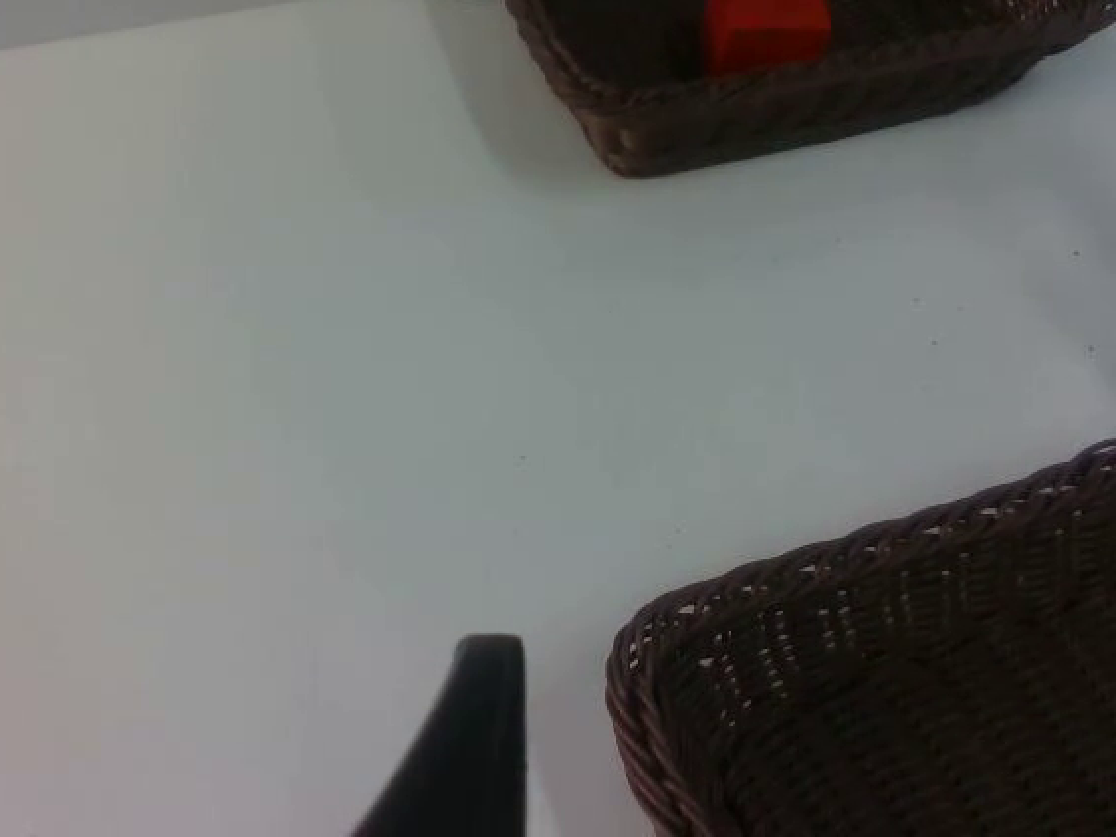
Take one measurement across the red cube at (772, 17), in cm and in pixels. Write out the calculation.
Physical size ≈ 5.9 cm
Opposite edges: (704, 17), (829, 17)
Apparent size = 829 - 704 = 125 px
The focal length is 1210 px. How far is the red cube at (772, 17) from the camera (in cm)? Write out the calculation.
Distance = focal length * physical size / apparent size = 1210 * 5.9 / 125 = 57.1 cm
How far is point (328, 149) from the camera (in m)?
0.622
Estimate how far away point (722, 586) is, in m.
0.407
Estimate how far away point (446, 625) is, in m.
0.463
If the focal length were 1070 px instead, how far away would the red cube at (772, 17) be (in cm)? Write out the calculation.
Distance = focal length * physical size / apparent size = 1070 * 5.9 / 125 = 50.5 cm
